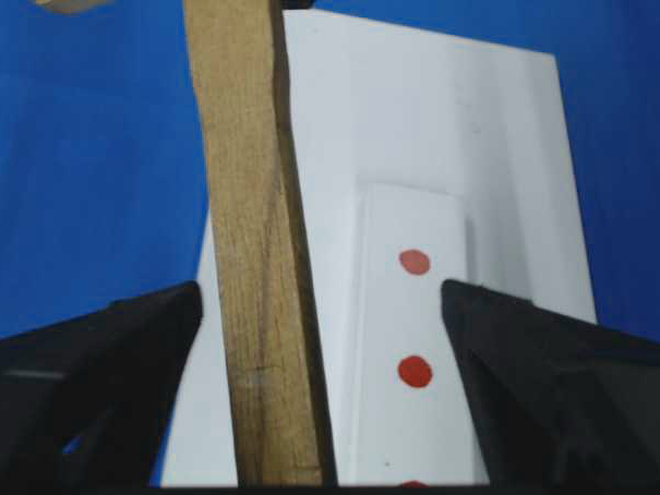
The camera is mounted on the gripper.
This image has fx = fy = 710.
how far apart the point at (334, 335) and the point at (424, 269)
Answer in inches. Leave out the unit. 2.3
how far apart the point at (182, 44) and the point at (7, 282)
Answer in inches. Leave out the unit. 7.4
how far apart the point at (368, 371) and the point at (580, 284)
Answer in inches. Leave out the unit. 5.9
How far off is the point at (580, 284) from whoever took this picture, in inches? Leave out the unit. 15.9
